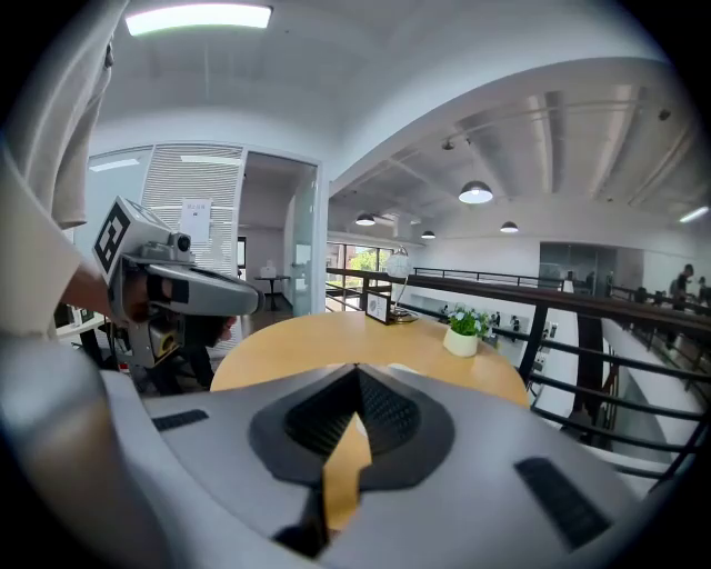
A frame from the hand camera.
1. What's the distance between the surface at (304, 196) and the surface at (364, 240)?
10.2 feet
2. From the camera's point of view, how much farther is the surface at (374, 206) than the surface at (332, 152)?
10.4 feet
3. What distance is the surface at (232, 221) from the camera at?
4.8 feet
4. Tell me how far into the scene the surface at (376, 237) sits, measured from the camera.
17.2 feet
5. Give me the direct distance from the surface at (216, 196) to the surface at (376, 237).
14.7 feet
